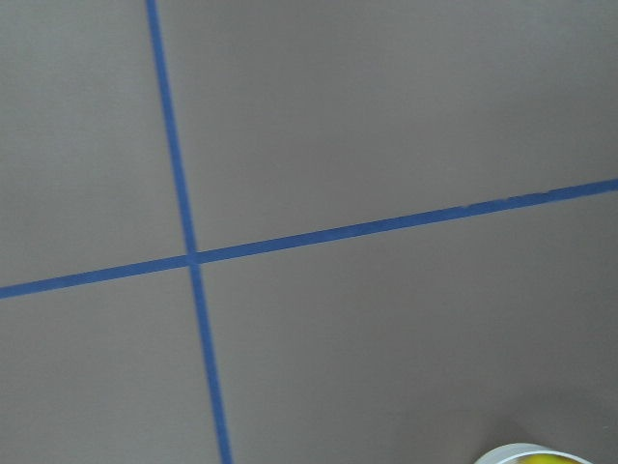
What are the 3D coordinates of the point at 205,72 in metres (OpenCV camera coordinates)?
(-0.092, -0.143, 0.399)

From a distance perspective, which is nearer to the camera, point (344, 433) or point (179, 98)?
point (344, 433)

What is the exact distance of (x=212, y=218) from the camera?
39.1 cm

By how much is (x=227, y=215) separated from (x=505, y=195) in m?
0.24

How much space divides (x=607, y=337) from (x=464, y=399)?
0.408 ft

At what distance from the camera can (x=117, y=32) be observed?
407 millimetres

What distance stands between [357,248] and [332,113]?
0.390 feet

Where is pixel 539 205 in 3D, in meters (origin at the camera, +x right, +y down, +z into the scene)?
(0.190, -0.024, 0.370)

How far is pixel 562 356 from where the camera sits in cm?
36.1

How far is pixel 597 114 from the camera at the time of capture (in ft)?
1.22

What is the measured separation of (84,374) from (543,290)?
1.300ft

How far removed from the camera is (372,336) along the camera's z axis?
14.74 inches

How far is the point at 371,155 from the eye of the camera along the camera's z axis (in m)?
0.38

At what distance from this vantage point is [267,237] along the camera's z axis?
0.39 meters

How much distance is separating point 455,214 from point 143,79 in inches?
11.76

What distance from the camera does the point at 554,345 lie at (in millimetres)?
362

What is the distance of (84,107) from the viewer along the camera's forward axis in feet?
1.33

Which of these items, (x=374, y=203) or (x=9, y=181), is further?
(x=9, y=181)

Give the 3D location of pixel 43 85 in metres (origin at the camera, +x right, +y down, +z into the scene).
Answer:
(-0.244, -0.136, 0.410)

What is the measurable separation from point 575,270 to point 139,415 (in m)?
0.39
